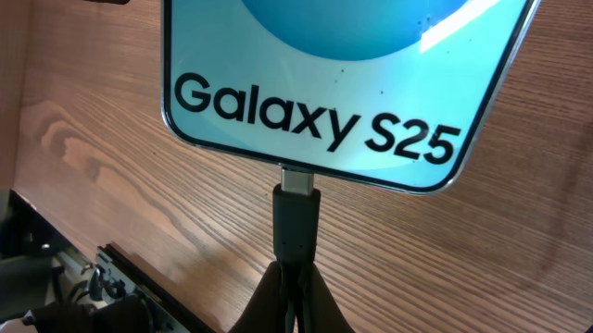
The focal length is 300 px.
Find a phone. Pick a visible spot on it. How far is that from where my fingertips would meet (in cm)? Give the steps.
Where the fingertips would meet: at (292, 276), depth ≈ 9.5 cm
Phone: at (338, 88), depth ≈ 6.0 cm
Ahead = object depth - fingertip depth = 6.0 - 9.5 = -3.5 cm
Right of the fingertips ≈ 0.9 cm
Down from the fingertips ≈ -5.0 cm
Distance = √(ahead² + right² + down²) = √((-3.5)² + 0.9² + (-5.0)²) = 6.2 cm
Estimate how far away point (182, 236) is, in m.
0.409
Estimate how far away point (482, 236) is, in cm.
23.9
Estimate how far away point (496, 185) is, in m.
0.233
